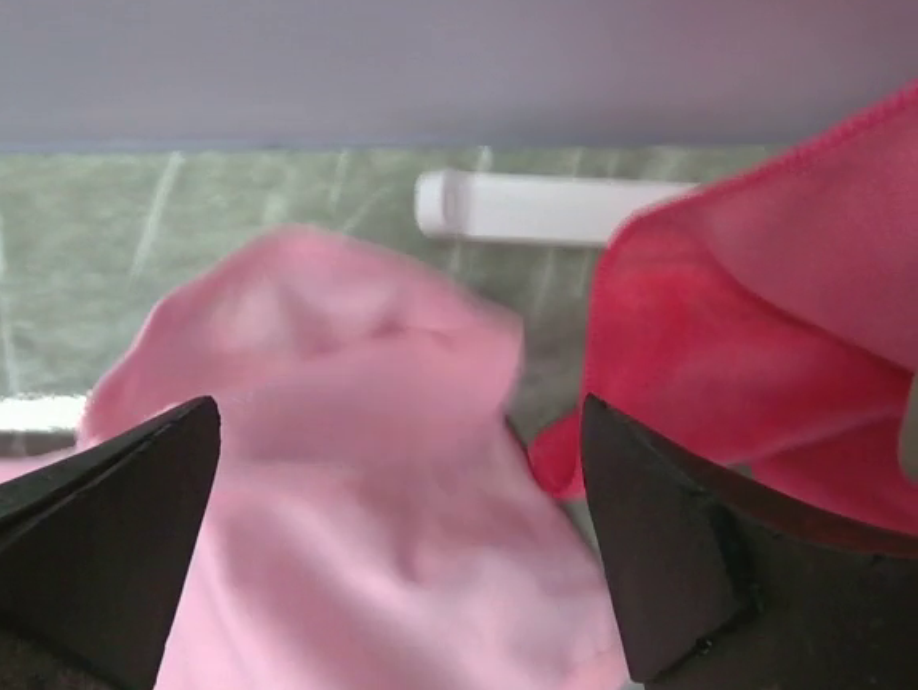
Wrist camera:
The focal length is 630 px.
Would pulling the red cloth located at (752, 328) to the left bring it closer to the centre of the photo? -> yes
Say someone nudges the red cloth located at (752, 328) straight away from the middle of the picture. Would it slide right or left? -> right
